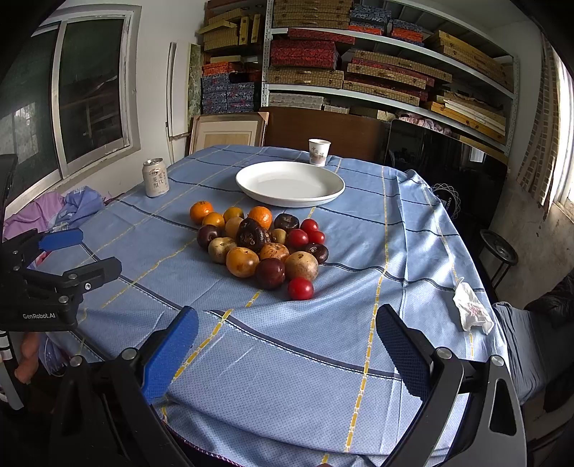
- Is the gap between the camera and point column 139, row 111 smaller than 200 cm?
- Yep
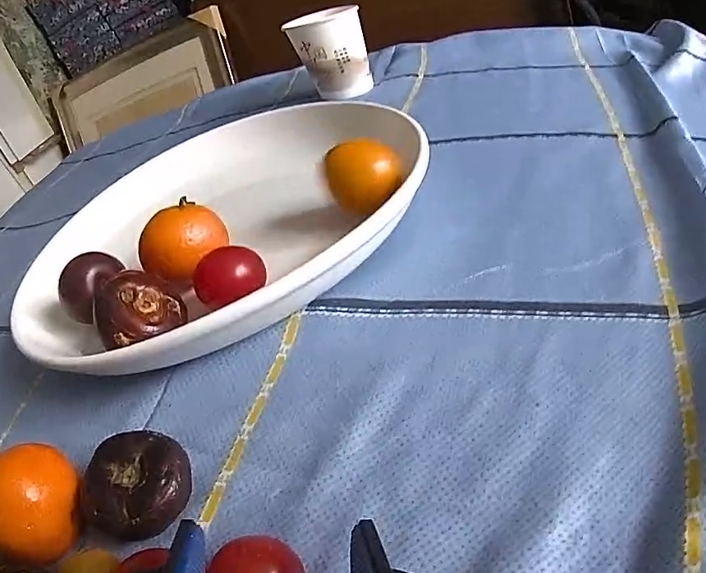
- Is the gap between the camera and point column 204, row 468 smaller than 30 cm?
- Yep
